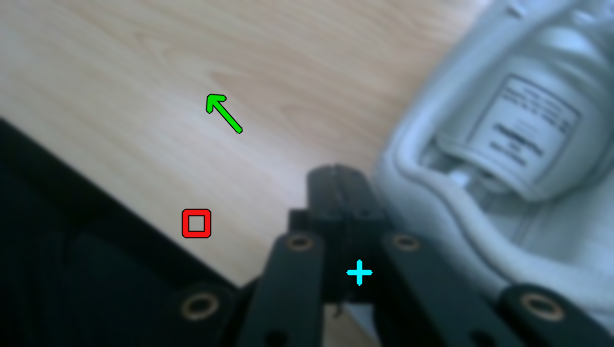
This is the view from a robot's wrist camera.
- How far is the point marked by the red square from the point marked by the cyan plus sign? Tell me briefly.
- I get 4.7 inches.
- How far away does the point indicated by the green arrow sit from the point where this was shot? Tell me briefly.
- It's about 8.2 inches away.
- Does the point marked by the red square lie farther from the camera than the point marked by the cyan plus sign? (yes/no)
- yes
